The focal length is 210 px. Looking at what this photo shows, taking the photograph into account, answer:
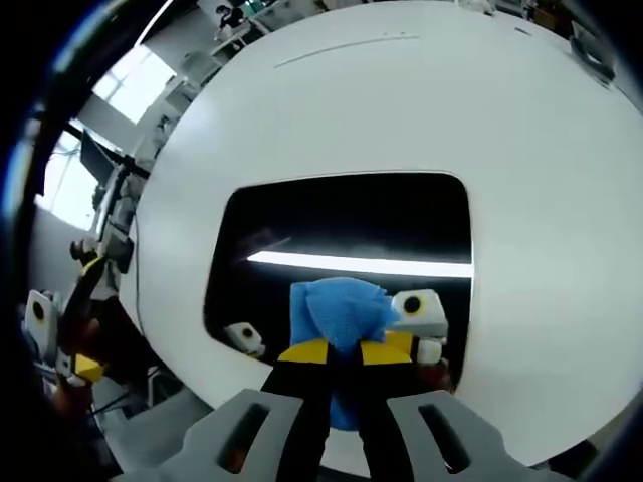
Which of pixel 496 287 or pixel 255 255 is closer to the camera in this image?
pixel 496 287

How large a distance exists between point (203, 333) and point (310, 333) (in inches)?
6.17

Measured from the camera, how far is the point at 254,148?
9.14 inches

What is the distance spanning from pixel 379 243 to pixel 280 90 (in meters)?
0.299

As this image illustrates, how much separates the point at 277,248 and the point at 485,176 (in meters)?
0.178

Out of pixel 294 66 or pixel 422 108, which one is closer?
pixel 422 108

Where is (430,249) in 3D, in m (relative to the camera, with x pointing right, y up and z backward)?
(0.062, -0.003, -0.126)

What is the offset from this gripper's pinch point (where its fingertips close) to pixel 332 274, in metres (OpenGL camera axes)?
(-0.013, 0.035, -0.018)

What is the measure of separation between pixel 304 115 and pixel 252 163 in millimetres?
84

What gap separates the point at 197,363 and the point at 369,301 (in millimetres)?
216

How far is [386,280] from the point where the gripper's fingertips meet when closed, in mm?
39

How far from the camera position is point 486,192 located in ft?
0.409

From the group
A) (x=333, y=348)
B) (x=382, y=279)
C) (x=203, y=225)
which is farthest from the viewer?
(x=203, y=225)

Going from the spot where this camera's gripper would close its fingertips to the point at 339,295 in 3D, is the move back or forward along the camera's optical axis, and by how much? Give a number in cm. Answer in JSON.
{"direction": "back", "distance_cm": 2.5}

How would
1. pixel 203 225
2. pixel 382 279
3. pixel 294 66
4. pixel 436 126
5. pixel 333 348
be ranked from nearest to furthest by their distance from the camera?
pixel 333 348, pixel 382 279, pixel 436 126, pixel 203 225, pixel 294 66

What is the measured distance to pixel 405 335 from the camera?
0.109 metres

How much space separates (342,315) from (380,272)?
4.7 centimetres

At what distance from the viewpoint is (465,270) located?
0.114 metres

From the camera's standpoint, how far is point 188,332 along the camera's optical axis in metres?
0.192

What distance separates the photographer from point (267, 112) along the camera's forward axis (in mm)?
252

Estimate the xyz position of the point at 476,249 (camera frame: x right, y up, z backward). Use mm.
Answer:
(95, -3, -118)

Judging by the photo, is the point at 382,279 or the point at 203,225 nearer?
the point at 382,279

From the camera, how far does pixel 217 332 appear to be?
169 millimetres

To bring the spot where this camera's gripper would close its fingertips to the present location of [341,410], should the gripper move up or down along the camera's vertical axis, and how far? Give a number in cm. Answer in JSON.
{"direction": "down", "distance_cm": 3.3}

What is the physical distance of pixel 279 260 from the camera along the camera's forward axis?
0.539ft

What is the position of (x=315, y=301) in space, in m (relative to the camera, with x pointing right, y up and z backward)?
(-0.009, -0.029, -0.103)

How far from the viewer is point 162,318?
8.76 inches
